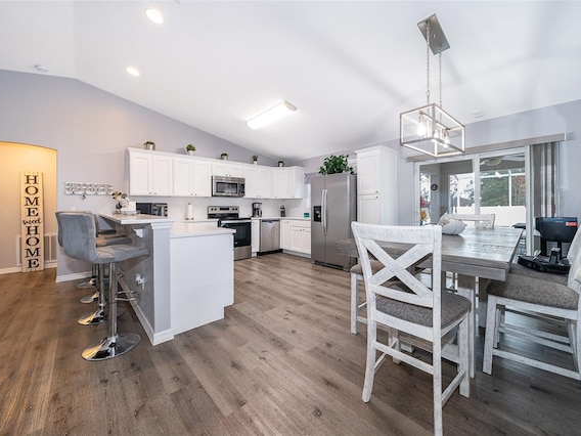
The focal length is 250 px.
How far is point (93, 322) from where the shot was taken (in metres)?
2.46

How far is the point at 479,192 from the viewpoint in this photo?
3.71m

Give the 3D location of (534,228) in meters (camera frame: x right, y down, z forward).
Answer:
(3.15, 0.14, 3.21)

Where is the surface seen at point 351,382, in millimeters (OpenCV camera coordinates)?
(385, 1032, 1583)

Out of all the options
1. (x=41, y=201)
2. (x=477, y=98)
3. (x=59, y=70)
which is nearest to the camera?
(x=477, y=98)

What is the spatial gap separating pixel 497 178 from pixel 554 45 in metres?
1.83

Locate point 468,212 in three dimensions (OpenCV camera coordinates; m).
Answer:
(2.83, -0.09, 3.95)

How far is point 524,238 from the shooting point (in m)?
3.34

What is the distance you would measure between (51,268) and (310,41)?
18.6ft

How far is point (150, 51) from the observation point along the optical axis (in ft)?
10.1

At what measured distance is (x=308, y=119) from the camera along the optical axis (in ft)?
13.9

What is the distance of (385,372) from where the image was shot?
1685 mm

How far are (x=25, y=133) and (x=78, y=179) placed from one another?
0.86 metres

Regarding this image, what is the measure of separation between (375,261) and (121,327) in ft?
8.00

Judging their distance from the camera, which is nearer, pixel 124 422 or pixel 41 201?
pixel 124 422

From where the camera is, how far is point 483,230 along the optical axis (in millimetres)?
2621

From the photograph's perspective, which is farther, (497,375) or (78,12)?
(78,12)

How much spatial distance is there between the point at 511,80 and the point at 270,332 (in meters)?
3.62

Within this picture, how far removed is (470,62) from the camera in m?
2.48

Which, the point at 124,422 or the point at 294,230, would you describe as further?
the point at 294,230

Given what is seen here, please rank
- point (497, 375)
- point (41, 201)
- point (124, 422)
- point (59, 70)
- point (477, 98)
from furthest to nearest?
point (41, 201)
point (59, 70)
point (477, 98)
point (497, 375)
point (124, 422)

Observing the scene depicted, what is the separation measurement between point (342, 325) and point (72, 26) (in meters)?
4.34

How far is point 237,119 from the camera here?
15.0 ft
